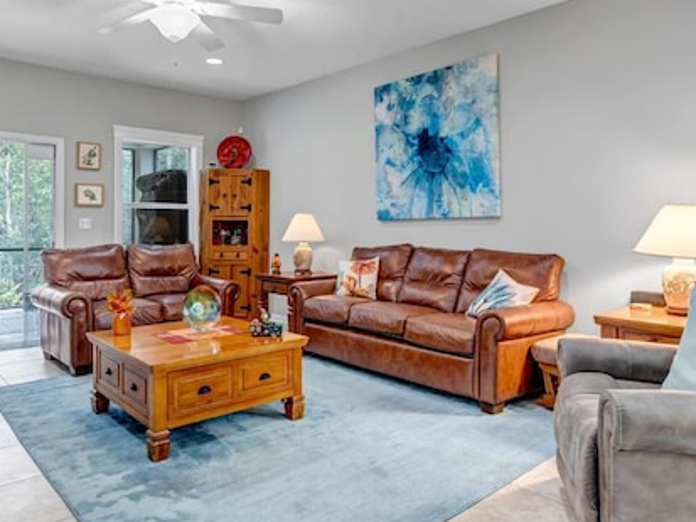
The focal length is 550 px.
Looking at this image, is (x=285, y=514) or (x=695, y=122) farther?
(x=695, y=122)

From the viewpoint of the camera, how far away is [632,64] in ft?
11.7

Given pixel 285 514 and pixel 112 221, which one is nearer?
pixel 285 514

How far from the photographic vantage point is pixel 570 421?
207 centimetres

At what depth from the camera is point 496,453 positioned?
2.83 m

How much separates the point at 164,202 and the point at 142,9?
2763 millimetres

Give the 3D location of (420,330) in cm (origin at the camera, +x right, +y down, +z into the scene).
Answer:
(48, 47, 376)

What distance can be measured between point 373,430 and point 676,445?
5.48ft

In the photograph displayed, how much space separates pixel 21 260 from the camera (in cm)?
540

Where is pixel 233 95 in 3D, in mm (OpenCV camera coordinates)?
(-1406, -2030, 6575)

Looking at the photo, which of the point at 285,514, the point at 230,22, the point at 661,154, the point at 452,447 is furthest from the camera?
the point at 230,22

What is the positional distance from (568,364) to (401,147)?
287 cm

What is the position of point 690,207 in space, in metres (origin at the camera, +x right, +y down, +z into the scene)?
(1.87, -0.30, 3.10)

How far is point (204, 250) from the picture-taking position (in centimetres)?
631

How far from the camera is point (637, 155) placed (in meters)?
3.58

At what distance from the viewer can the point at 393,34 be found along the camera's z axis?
4471 millimetres

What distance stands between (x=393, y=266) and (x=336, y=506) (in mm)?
2729

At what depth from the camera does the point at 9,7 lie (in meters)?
3.80

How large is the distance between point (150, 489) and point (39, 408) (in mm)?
1442

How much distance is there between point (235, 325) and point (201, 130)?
11.9 feet

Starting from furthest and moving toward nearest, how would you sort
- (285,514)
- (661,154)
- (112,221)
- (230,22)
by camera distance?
(112,221)
(230,22)
(661,154)
(285,514)

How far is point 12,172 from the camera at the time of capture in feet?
17.2

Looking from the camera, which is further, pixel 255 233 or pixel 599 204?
pixel 255 233
